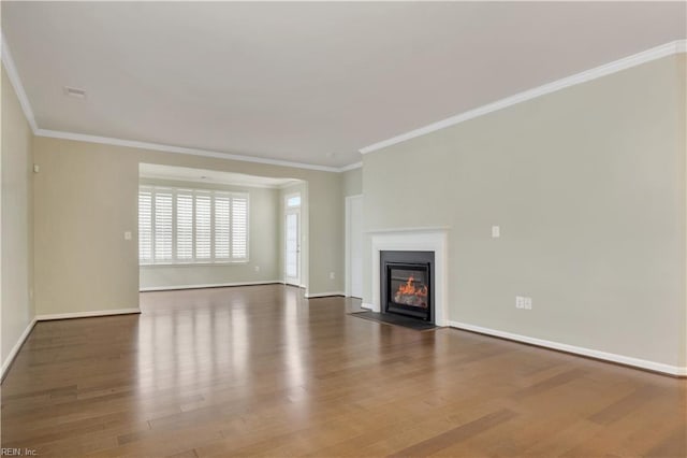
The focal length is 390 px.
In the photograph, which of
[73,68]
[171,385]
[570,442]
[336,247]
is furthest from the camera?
[336,247]

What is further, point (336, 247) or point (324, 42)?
point (336, 247)

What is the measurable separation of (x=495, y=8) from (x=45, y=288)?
6.36m

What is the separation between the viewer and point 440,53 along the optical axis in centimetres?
326

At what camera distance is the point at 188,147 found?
6418 millimetres

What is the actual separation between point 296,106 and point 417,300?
3080 millimetres

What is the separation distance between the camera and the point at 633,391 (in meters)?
2.81

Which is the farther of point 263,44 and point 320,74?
point 320,74

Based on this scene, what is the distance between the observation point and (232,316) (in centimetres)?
577

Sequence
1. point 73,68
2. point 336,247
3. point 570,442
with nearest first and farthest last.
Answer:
point 570,442 → point 73,68 → point 336,247

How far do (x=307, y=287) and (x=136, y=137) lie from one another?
3.96m

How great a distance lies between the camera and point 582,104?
3736mm

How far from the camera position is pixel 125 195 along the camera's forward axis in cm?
604

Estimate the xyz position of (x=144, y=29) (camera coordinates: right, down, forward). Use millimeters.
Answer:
(-1462, -1462, 2863)

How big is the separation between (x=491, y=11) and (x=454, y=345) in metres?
3.07

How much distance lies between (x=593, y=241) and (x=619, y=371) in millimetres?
1134

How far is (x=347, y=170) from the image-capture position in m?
8.05

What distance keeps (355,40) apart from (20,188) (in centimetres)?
392

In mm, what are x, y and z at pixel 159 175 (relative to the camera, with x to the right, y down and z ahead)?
(-4170, -1204, 8836)

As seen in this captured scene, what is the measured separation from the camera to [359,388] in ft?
9.45

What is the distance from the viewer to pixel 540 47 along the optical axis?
10.5 ft

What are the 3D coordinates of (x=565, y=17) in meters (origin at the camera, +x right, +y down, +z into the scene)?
(1.57, -1.50, 2.77)

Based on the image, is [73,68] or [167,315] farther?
[167,315]
